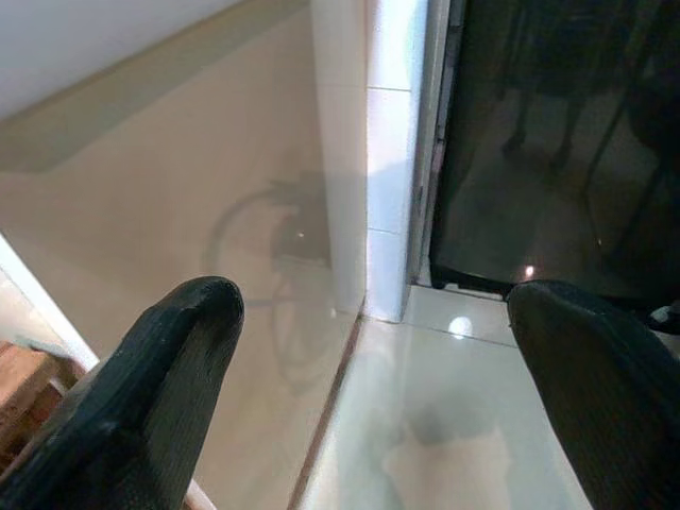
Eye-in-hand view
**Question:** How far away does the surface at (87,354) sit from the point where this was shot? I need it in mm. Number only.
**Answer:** 232

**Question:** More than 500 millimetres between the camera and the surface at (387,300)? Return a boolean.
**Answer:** True

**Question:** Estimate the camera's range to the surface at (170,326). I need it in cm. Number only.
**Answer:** 7.2

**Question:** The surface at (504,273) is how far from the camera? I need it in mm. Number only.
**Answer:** 1111

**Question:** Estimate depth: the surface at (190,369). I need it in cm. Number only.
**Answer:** 7.3

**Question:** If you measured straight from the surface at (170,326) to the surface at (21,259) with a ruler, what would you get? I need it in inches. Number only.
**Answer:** 5.9

